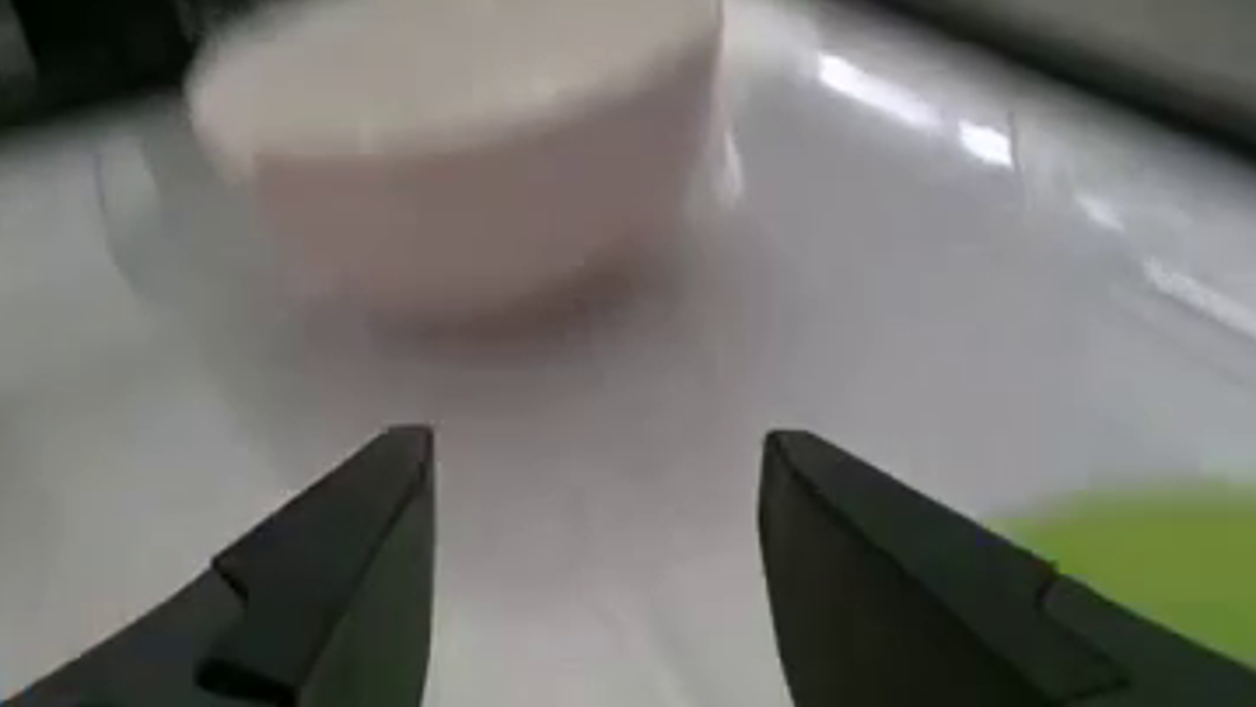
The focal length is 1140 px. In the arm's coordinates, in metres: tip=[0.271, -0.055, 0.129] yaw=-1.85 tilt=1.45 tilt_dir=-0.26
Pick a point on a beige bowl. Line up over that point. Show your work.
Beige bowl: at (530, 162)
Going straight down, the gripper lands: below the picture
Offset right in the picture ≈ -0.005 m
Offset up in the picture ≈ 0.216 m
Picture right, in the arm's axes = (cos(yaw), sin(yaw)) = (cos(-1.85), sin(-1.85)) = (-0.276, -0.961)
Picture up, in the arm's axes = (-sin(yaw), cos(yaw)) = (0.961, -0.276)
Move = offset right × picture right + offset up × picture up = -0.005 × (-0.276, -0.961) + 0.216 × (0.961, -0.276) = (0.209, -0.055) m
New position = tip + move = (0.271, -0.055) + (0.209, -0.055) = (0.480, -0.110) m
Length of the move = √(0.209² + (-0.055)²) = 0.216 m
Already lined up (within 0.02 m)? 0.216 ≥ 0.02, so no
